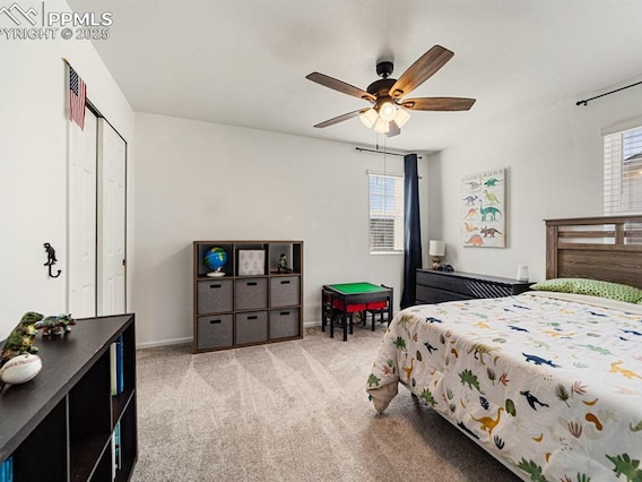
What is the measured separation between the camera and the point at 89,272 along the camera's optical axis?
7.55ft

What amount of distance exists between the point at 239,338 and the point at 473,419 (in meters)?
2.56

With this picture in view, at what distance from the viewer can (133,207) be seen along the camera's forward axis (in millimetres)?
3383

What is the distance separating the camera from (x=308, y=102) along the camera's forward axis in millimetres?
3086

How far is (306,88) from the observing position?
9.22 feet

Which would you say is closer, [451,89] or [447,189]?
[451,89]

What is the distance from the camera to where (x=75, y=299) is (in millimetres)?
1971

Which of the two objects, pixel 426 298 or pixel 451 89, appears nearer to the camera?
pixel 451 89

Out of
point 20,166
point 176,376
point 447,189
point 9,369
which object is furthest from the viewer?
point 447,189

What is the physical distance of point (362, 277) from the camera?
449 cm

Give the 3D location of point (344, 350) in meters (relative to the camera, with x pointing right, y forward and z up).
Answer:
(0.26, 3.28, -1.19)

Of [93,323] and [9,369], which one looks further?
[93,323]

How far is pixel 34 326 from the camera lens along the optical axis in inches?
47.0

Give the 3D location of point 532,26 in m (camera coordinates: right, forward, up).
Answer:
(1.40, 1.93, 1.41)

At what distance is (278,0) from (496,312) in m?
2.46

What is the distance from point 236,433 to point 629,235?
3.47 metres

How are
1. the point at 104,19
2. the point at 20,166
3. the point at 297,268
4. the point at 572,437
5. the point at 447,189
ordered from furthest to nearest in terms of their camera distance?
the point at 447,189 → the point at 297,268 → the point at 104,19 → the point at 20,166 → the point at 572,437

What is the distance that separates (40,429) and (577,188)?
404 centimetres

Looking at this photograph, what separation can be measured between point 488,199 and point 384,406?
3.00m

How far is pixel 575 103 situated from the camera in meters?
2.87

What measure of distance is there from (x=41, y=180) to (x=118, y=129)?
155 centimetres

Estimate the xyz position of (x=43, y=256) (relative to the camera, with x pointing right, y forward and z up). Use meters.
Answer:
(-1.38, 1.56, -0.08)

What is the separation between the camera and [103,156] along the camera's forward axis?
2484 millimetres
